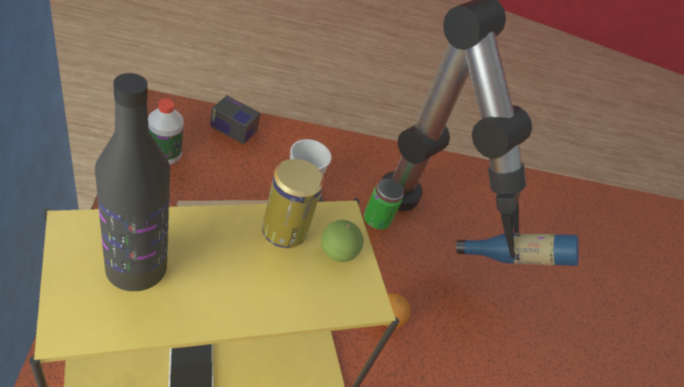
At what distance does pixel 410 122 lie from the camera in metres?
2.872

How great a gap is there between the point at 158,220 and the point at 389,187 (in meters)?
0.639

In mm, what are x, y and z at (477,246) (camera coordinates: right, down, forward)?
(274, 107, 1186)

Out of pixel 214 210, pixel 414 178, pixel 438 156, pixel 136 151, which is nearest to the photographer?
pixel 136 151

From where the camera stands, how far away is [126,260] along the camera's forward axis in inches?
26.93

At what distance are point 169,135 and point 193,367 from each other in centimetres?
47.6

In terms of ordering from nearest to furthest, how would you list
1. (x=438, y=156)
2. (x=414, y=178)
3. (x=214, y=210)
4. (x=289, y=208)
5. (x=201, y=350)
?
(x=289, y=208)
(x=214, y=210)
(x=201, y=350)
(x=414, y=178)
(x=438, y=156)

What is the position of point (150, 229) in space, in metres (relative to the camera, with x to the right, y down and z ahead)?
(-0.214, 0.040, 0.655)

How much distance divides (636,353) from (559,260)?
30.8 cm

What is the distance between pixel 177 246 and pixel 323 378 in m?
0.377

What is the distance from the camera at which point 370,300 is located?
81.1cm

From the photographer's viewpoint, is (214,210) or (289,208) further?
(214,210)

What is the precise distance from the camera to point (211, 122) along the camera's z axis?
4.418 feet

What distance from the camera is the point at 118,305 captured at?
718mm

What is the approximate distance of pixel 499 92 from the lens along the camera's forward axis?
3.353ft

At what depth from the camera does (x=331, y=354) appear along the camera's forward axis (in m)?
1.042

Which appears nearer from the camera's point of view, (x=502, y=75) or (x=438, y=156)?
(x=502, y=75)

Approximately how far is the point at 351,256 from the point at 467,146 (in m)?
2.152

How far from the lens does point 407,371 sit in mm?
1066

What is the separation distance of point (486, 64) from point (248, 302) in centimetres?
57.6

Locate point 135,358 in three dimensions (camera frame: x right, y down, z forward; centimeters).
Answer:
(-33.6, 26.8, 95.4)

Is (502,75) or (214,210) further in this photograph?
(502,75)

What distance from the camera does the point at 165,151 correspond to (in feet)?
4.005
